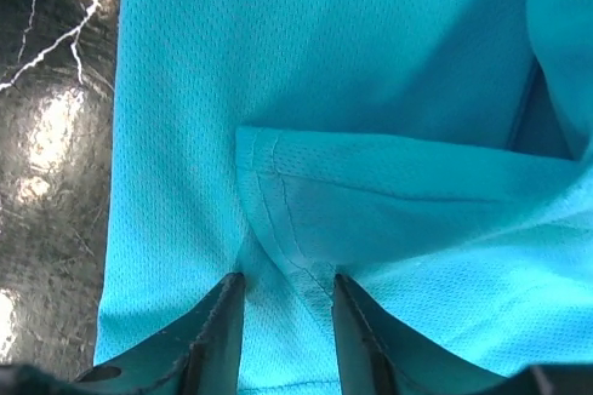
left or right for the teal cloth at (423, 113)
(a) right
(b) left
a
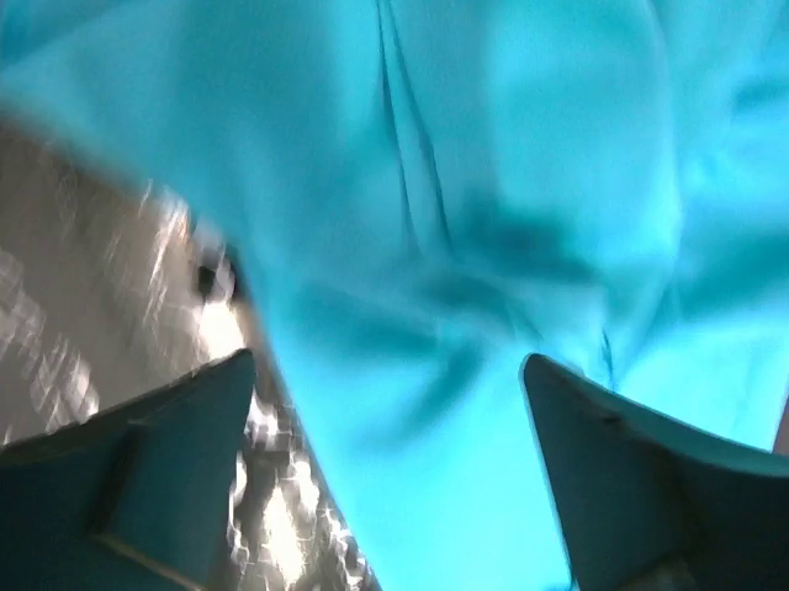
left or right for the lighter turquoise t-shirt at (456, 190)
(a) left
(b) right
b
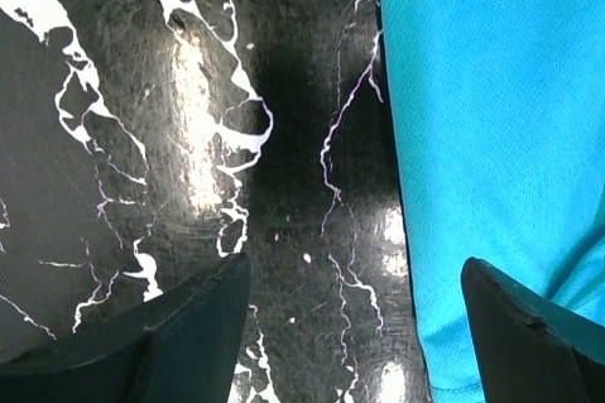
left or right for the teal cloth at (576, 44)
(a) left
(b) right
b
